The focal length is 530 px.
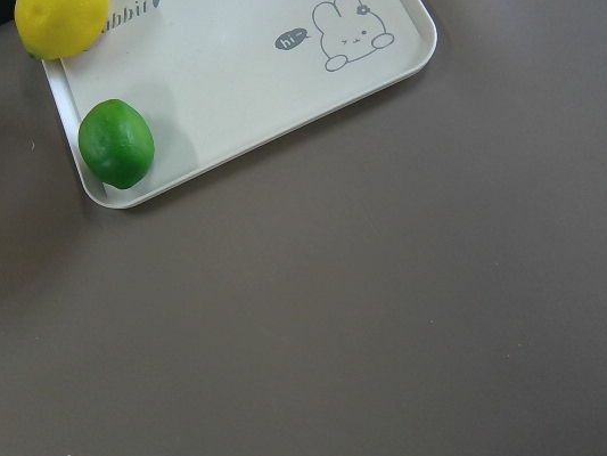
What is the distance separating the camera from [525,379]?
1.181 feet

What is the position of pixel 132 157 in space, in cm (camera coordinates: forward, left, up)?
(39.1, 12.7, 5.2)

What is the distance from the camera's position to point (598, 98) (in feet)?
1.295

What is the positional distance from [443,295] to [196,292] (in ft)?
0.598

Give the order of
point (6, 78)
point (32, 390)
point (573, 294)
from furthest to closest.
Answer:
point (6, 78) > point (32, 390) > point (573, 294)

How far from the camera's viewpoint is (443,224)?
15.34 inches

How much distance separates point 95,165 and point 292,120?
15.5 cm

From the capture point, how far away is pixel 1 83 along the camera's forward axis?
467 mm

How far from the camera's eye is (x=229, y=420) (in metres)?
0.379

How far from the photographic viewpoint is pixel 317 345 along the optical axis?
38.2 cm

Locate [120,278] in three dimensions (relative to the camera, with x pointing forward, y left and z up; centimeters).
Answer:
(41.2, 14.4, -4.0)

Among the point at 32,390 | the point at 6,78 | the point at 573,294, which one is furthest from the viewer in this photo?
the point at 6,78

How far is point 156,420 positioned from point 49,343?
10.6cm

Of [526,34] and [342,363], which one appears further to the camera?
[526,34]

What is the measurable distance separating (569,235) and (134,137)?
322 millimetres

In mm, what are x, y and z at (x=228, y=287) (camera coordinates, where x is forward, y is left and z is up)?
(400, 57, -45)

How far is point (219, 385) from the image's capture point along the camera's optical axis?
1.262 feet

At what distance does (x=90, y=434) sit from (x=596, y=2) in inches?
19.85

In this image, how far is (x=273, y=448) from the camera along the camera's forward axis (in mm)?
371

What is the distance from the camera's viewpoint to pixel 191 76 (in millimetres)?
440

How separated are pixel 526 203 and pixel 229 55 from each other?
10.31 inches

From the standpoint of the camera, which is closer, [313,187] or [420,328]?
[420,328]

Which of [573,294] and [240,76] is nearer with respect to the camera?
[573,294]
